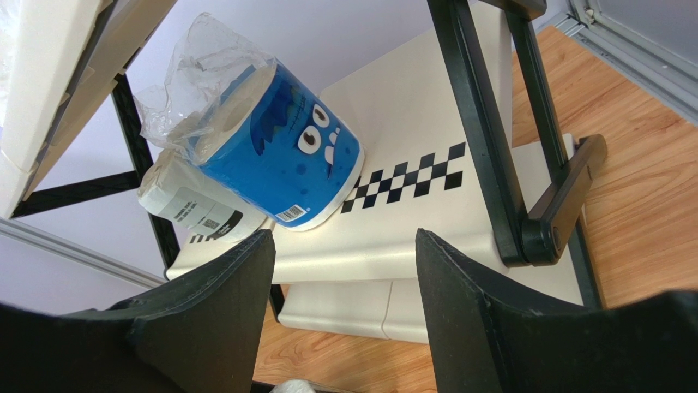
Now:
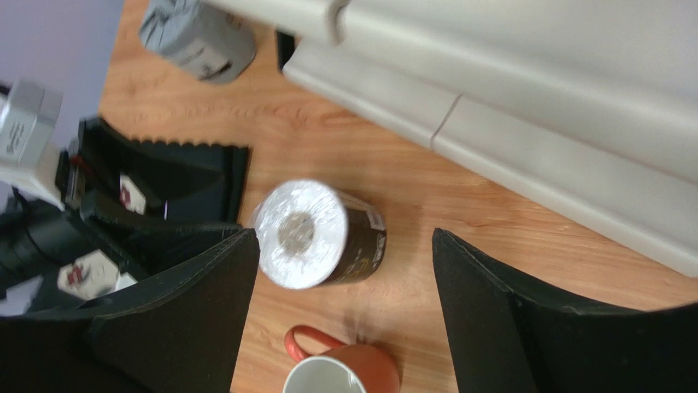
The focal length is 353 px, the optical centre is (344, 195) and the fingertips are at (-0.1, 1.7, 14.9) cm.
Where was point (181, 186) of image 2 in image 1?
out of view
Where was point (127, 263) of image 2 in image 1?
out of view
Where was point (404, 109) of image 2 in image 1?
[355, 315]
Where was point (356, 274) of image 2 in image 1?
out of view
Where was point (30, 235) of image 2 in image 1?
out of view
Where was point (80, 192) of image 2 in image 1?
out of view
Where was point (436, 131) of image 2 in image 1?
[383, 322]
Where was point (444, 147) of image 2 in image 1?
[393, 331]
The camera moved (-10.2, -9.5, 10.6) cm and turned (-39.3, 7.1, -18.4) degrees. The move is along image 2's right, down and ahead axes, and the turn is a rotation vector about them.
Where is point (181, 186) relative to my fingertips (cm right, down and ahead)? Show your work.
In image 1: out of view, so can't triangulate
Depth by eye ≈ 35.2 cm
Right of the camera = (x - centre x) × depth / focal length = (181 - 344) × 35.2 / 353 = -16.3 cm
Down from the camera = (y - centre y) × depth / focal length = (186 - 195) × 35.2 / 353 = -0.9 cm
From the fingertips = (right, down, depth) - fingertips = (-16.3, -0.9, 35.2) - (-0.1, 1.7, 14.9) = (-16.2, -2.6, 20.3) cm
If I closed now, would that point be between the fingertips? no
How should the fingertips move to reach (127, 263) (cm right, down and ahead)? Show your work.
In image 1: out of view, so can't triangulate
Depth by eye ≈ 24.9 cm
Right of the camera ≈ -15.5 cm
Down from the camera ≈ 4.9 cm
From the fingertips = (right, down, depth) - fingertips = (-15.5, 4.9, 24.9) - (-0.1, 1.7, 14.9) = (-15.4, 3.2, 10.0) cm
If I closed now, would that point be between the fingertips? no
